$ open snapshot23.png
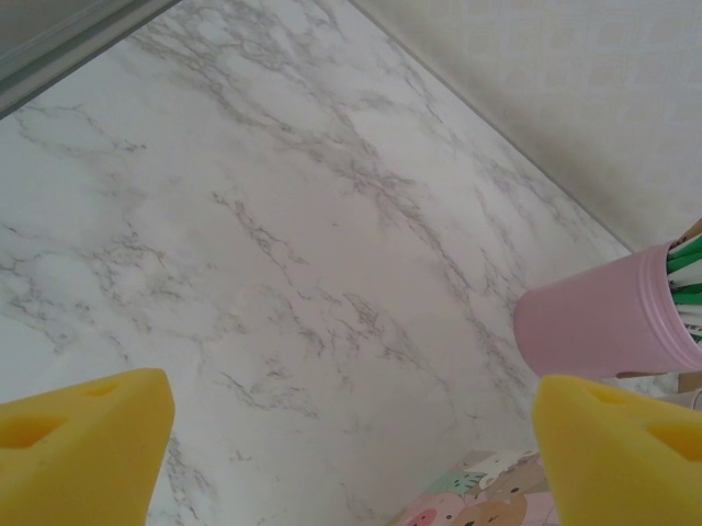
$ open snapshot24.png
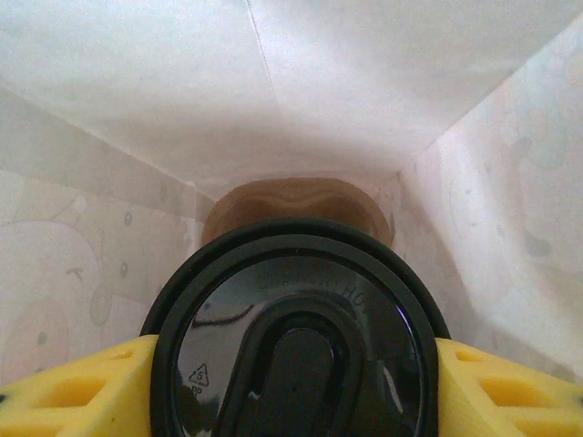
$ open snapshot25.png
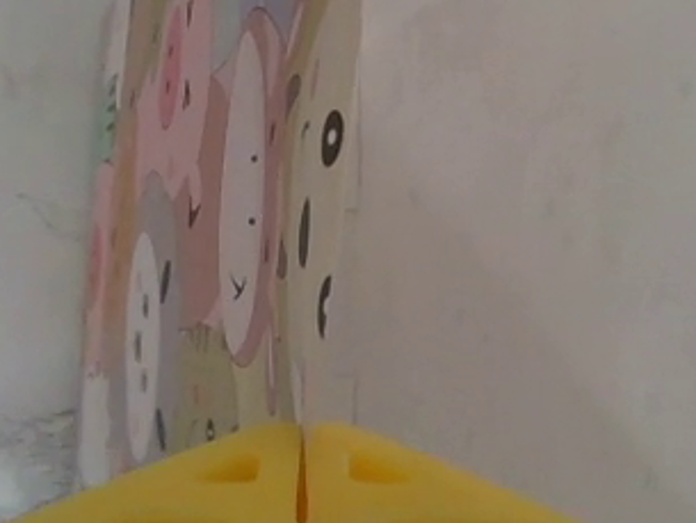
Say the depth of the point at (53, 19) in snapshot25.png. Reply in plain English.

Looking through the camera, the point at (53, 19) in snapshot25.png is about 33.7 cm away.

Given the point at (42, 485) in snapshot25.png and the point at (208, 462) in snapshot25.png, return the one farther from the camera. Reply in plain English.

Seen from the camera, of the point at (42, 485) in snapshot25.png and the point at (208, 462) in snapshot25.png the further one is the point at (42, 485) in snapshot25.png.

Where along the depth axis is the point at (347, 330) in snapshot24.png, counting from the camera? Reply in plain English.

Relative to the camera, the point at (347, 330) in snapshot24.png sits at a depth of 7.5 cm.

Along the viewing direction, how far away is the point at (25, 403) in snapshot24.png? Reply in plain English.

The point at (25, 403) in snapshot24.png has a depth from the camera of 6.3 cm.

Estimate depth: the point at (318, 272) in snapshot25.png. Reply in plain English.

The point at (318, 272) in snapshot25.png is at a depth of 9.9 cm.

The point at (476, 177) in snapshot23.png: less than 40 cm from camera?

no

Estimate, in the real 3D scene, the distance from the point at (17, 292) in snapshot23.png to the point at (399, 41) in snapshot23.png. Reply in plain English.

The distance from the point at (17, 292) in snapshot23.png to the point at (399, 41) in snapshot23.png is 49.0 cm.

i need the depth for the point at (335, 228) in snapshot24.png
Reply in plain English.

From the lens, the point at (335, 228) in snapshot24.png is about 8.4 cm away.

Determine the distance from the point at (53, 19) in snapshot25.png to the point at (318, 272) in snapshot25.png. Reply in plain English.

Measured in 3D, the distance from the point at (53, 19) in snapshot25.png to the point at (318, 272) in snapshot25.png is 28.1 cm.

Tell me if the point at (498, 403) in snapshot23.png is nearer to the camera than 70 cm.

yes

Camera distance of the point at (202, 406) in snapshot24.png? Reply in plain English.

The distance from the camera to the point at (202, 406) in snapshot24.png comes out to 7.5 cm.

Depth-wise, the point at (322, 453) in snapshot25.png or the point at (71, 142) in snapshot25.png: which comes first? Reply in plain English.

Depth-wise, of the point at (322, 453) in snapshot25.png and the point at (71, 142) in snapshot25.png, the nearer is the point at (322, 453) in snapshot25.png.

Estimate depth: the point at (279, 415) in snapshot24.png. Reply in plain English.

The scene depth at the point at (279, 415) in snapshot24.png is 7.2 cm.

